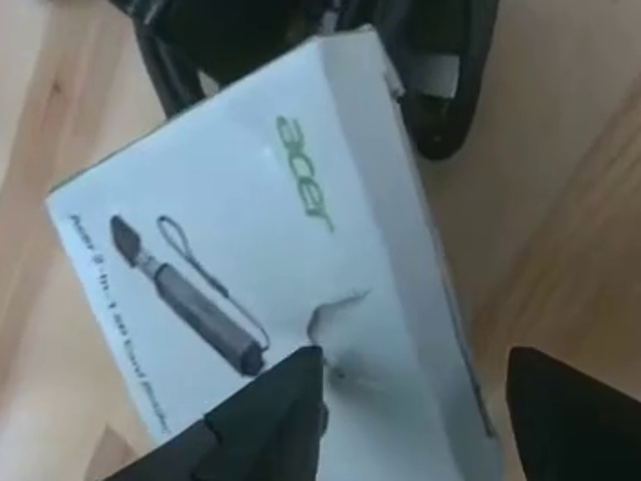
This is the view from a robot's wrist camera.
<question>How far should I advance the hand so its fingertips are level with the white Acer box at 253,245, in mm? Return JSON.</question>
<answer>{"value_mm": 9}</answer>
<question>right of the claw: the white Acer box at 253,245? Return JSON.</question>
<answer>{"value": false}</answer>
